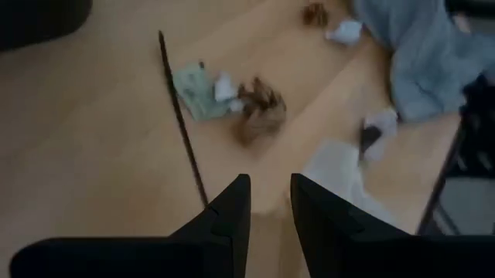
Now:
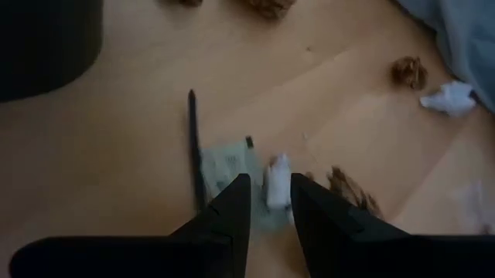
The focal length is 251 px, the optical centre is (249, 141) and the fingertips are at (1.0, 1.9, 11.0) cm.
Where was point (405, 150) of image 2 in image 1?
[310, 70]
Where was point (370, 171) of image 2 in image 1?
[284, 83]
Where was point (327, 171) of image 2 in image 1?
[251, 80]
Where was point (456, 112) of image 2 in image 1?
[350, 42]
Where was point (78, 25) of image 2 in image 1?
out of view
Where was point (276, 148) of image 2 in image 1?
[220, 69]
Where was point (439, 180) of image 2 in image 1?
[334, 90]
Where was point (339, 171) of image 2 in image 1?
[258, 79]
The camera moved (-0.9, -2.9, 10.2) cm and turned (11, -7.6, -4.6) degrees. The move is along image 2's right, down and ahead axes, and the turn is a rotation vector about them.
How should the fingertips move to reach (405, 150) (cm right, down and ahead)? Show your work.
Match in image 1: (310, 70)
Lens distortion: small
With the camera's turn undone = (310, 70) rotated by (-11, 7.6, 4.6) degrees = (348, 124)
Disparity in x = 348 − 405 = -57 px
Pixels from centre = 348 − 249 = 99 px
Depth = (focal length × move right − pixels from centre × move ahead) ÷ disparity = (251 × (-0.9) − 99 × 10.2) ÷ (-57) = (-225.9 − 1009.8) ÷ (-57) = -1235.7 ÷ (-57) = 21.7 cm
Right of the camera ≈ 13.6 cm
Down from the camera ≈ 0.8 cm
Offset = (right, down, depth) − fingertips = (13.6, 0.8, 21.7) − (1.0, 1.9, 11.0) = (12.6, -1.1, 10.7) cm
Is that point where the fingertips would close? no
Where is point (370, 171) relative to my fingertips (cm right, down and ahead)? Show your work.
Match in image 1: (284, 83)
Lens distortion: small
With the camera's turn undone = (284, 83) rotated by (-11, 7.6, 4.6) degrees = (320, 136)
Disparity in x = 320 − 370 = -50 px
Pixels from centre = 320 − 249 = 71 px
Depth = (focal length × move right − pixels from centre × move ahead) ÷ disparity = (251 × (-0.9) − 71 × 10.2) ÷ (-50) = (-225.9 − 724.2) ÷ (-50) = -950.1 ÷ (-50) = 19.0 cm
Right of the camera = (x − centre x) × depth ÷ focal length = (370 − 249) × 19.0 ÷ 251 = 9.2 cm
Down from the camera = (y − centre y) × depth ÷ focal length = (171 − 141) × 19.0 ÷ 251 = 2.3 cm
Offset = (right, down, depth) − fingertips = (9.2, 2.3, 19.0) − (1.0, 1.9, 11.0) = (8.2, 0.4, 8.0) cm
Is that point where the fingertips would close? no
